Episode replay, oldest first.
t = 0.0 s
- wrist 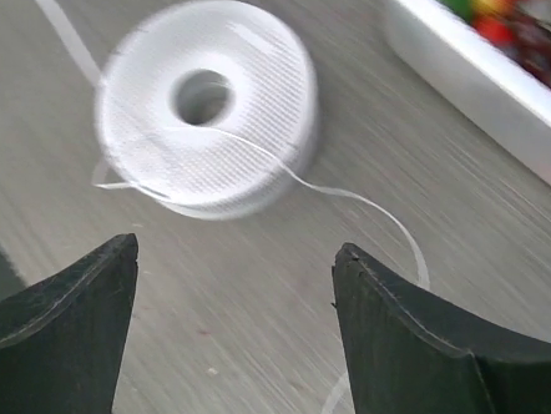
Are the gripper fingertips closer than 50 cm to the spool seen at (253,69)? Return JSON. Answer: {"result": true}
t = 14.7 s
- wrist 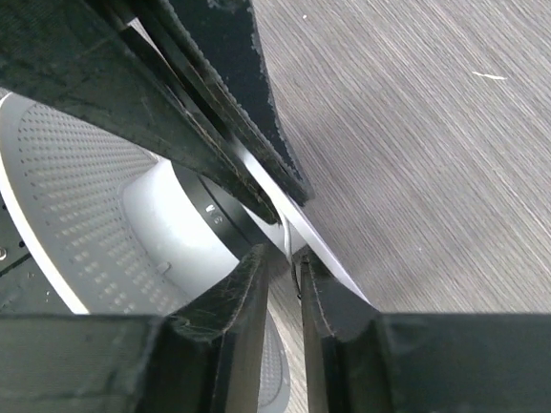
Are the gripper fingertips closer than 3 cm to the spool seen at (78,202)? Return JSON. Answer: {"result": false}
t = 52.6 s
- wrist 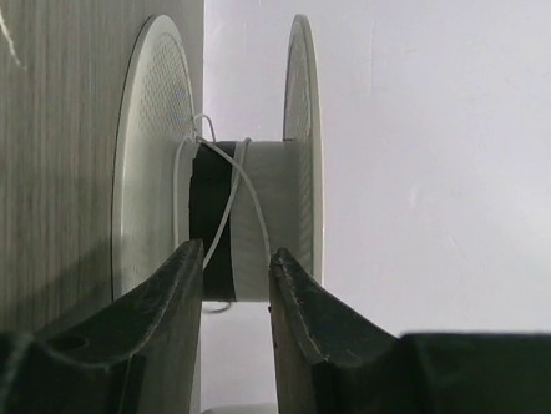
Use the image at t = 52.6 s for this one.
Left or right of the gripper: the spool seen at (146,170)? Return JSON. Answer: {"result": "left"}
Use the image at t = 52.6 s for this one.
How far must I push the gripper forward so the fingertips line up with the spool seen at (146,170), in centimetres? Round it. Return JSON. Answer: {"result_cm": 5}
